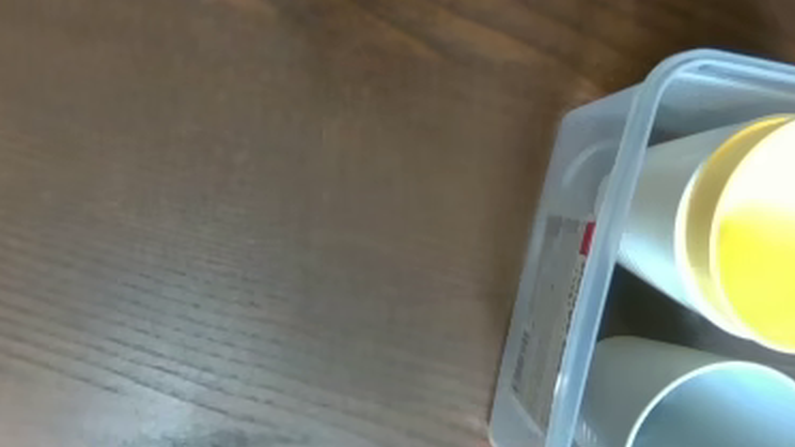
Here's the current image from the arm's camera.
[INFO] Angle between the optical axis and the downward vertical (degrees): 11°
